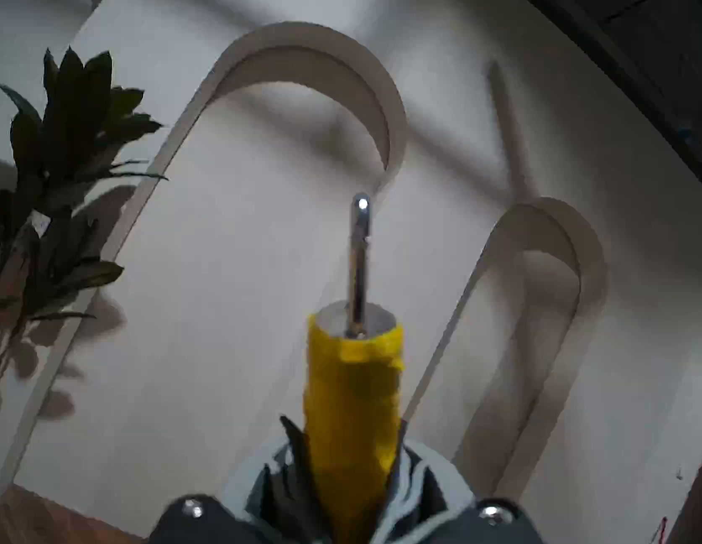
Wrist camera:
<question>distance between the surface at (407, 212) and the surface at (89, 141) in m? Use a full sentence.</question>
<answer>A straight line from the surface at (407, 212) to the surface at (89, 141) would be 1.13 m long.</answer>
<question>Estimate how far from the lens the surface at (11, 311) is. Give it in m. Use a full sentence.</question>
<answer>The distance between the camera and the surface at (11, 311) comes out to 1.18 m.</answer>
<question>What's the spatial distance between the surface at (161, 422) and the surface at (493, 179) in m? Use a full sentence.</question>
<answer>Taking depth into account, the surface at (161, 422) and the surface at (493, 179) are 1.73 m apart.</answer>
